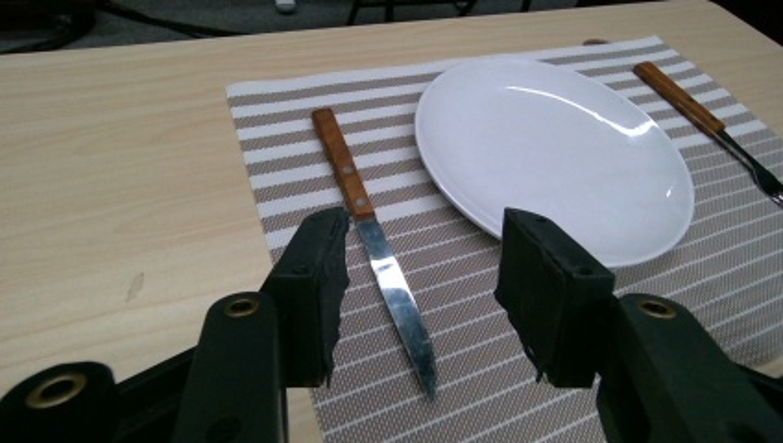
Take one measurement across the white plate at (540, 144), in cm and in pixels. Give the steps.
Physical span ~ 19.7 cm
Opposite edges: (415, 121), (694, 197)
Span in the image = sqrt((694 - 415)**2 + (197 - 121)**2) = 289 px
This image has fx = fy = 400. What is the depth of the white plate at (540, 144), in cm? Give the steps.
Distance from the camera = focal length * physical span / span in the image = 400 * 19.7 / 289 = 27.3 cm
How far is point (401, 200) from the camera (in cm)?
26.0
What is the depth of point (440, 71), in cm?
34.7
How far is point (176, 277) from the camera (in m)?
0.211
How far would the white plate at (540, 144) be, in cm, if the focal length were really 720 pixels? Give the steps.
Distance from the camera = focal length * physical span / span in the image = 720 * 19.7 / 289 = 49.1 cm
